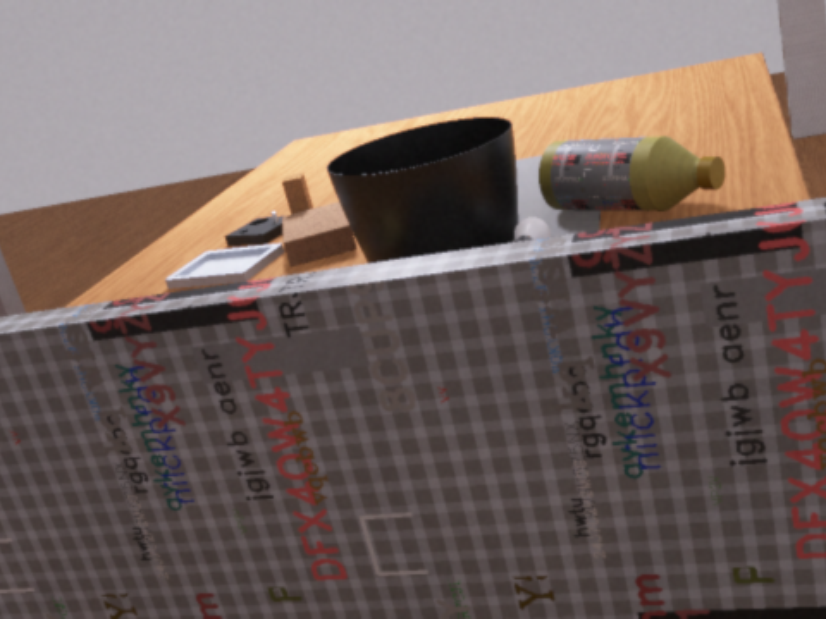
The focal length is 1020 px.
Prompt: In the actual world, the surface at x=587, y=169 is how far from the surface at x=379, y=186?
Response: 20.4 centimetres

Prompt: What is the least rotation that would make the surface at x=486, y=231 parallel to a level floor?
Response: 80 deg

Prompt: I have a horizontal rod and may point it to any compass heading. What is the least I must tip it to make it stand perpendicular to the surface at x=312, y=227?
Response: 88 deg

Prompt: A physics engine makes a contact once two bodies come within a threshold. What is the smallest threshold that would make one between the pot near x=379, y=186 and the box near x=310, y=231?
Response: 2.8 centimetres

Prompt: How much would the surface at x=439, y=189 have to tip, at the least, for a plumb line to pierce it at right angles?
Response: 83 deg

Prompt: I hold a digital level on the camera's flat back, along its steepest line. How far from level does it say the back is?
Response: 70 deg

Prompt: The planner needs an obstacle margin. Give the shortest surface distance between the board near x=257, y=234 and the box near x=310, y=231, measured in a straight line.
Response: 2.5 centimetres

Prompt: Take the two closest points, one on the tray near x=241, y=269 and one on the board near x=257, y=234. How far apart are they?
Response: 3.7 centimetres

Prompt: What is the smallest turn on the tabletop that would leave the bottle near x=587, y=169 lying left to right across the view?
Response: 42 deg

